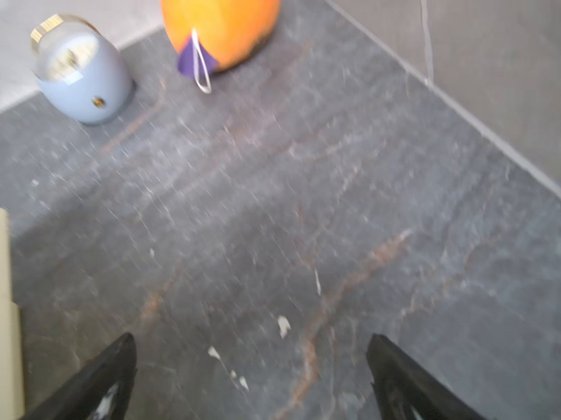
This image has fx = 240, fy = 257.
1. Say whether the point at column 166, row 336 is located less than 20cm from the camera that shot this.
Yes
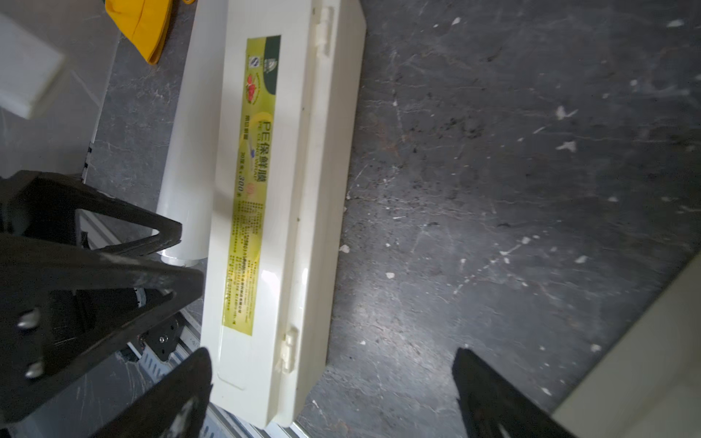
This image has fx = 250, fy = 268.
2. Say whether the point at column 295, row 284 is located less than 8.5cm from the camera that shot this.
No
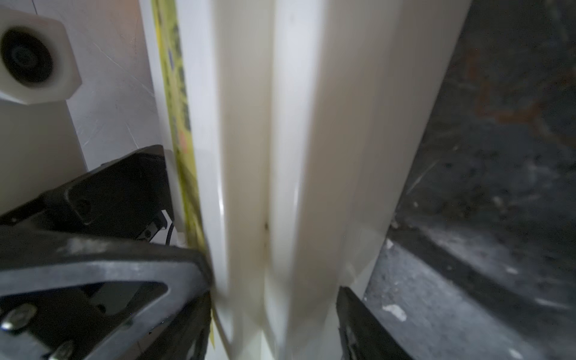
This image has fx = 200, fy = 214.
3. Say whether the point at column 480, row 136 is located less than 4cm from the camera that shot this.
No
